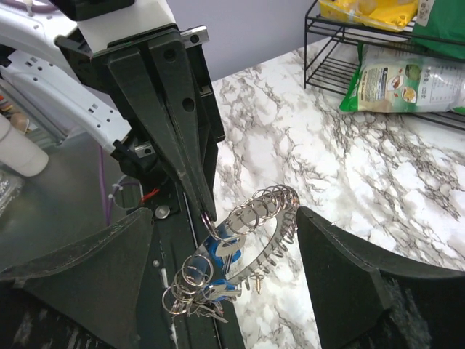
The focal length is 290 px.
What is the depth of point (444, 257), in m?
0.42
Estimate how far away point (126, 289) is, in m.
0.11
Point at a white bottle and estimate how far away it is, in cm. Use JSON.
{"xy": [19, 154], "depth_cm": 66.1}
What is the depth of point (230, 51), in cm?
74.8
